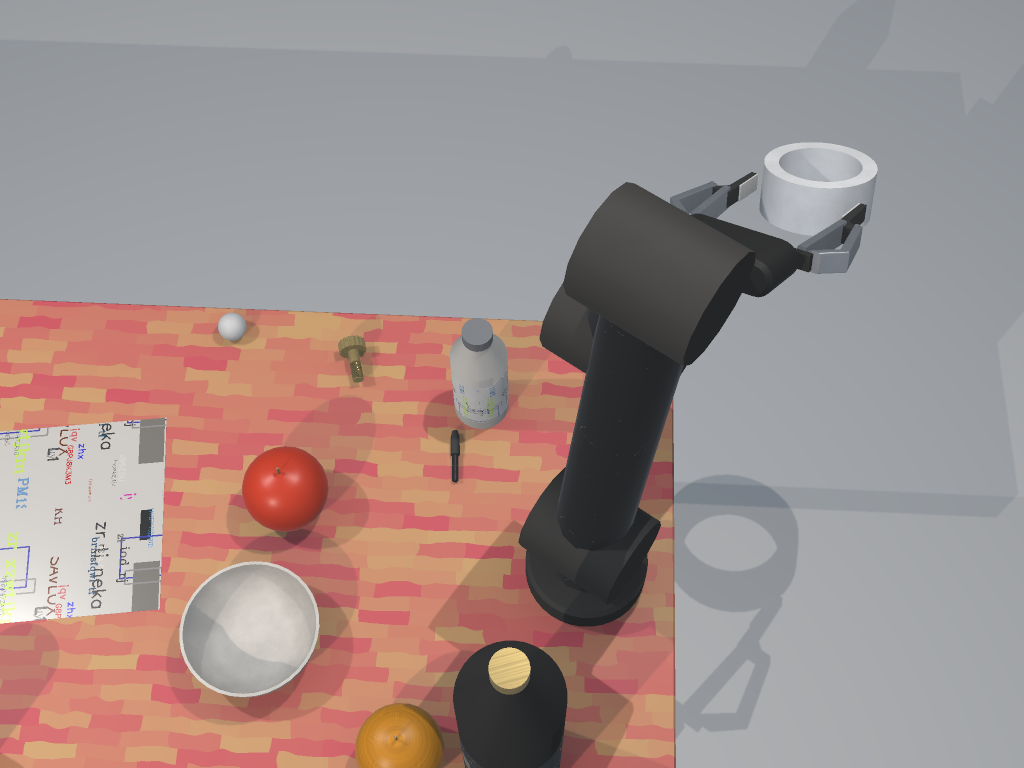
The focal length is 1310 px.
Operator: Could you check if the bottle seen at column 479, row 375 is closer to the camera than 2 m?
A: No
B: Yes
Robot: B
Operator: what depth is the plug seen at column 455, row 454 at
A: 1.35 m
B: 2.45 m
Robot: A
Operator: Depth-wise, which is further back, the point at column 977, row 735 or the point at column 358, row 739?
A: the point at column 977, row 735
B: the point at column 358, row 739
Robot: A
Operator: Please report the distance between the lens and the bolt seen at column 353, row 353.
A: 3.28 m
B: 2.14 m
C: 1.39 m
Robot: C
